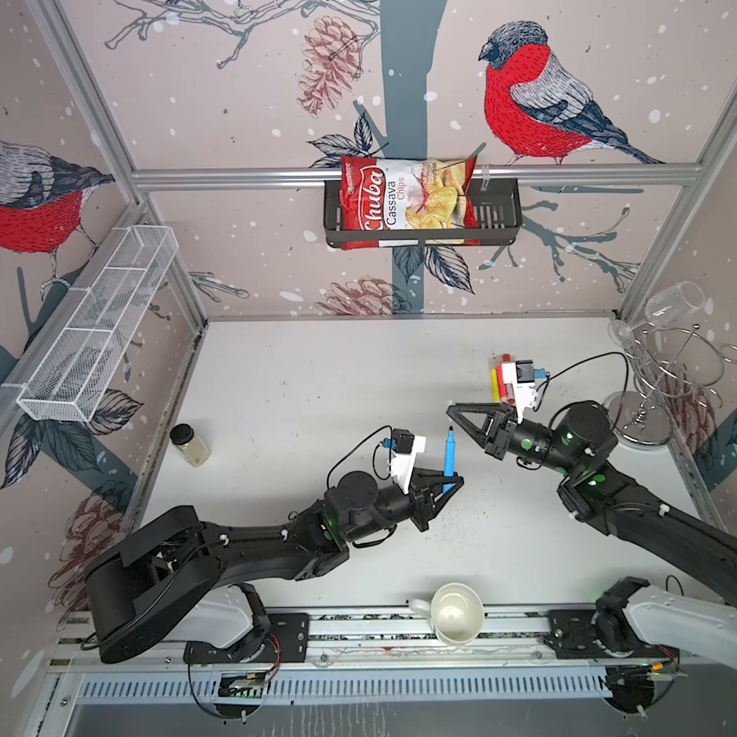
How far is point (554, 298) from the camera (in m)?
1.238
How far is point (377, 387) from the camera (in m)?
1.090
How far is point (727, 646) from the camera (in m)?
0.491
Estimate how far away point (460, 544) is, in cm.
84.8
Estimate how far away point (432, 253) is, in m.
1.142
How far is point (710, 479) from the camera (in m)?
0.957
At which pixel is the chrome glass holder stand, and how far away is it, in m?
(678, 368), 1.032 m
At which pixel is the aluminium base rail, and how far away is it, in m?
(362, 656), 0.736 m
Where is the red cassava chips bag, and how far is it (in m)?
(387, 202), 0.899 m
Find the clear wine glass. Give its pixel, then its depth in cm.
(682, 298), 81.7 cm
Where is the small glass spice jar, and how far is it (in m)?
(194, 449), 0.918 m
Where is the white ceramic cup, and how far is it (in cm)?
(456, 610), 76.8 cm
